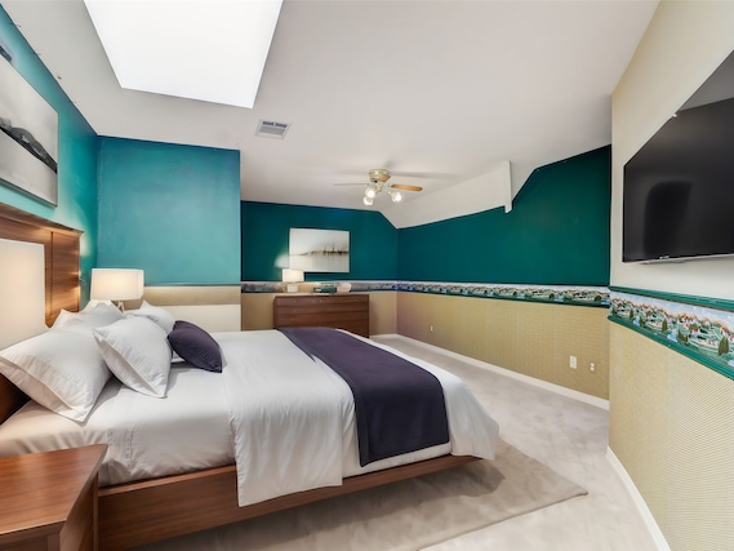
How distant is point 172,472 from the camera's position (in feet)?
5.01

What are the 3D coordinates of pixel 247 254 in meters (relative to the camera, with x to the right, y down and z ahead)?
(-2.06, -0.35, 6.03)

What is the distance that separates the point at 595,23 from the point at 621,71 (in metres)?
0.57

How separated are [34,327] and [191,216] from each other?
284cm

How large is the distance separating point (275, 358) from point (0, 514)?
1.50 meters

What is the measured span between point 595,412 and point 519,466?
4.73 feet

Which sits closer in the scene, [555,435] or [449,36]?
[449,36]

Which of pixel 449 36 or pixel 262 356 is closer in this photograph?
pixel 449 36

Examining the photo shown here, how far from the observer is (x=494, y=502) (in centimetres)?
190

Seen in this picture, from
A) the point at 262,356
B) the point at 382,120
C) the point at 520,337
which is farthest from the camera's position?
the point at 520,337

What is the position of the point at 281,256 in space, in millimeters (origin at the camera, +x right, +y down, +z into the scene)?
(-1519, -345, 6268)

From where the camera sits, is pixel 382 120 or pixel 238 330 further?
pixel 238 330

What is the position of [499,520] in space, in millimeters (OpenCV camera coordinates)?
(679, 1249, 1758)

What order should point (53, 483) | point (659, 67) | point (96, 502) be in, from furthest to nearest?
point (659, 67) → point (96, 502) → point (53, 483)

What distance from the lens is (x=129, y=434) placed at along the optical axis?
4.86 ft

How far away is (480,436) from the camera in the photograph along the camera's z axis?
6.56 feet

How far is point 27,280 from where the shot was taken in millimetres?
1042

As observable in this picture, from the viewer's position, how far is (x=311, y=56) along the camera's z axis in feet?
6.81

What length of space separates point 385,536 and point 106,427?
1334 millimetres

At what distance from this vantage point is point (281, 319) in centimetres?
580

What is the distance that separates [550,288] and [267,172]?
146 inches

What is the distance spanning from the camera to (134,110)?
284 cm

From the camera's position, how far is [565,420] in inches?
118
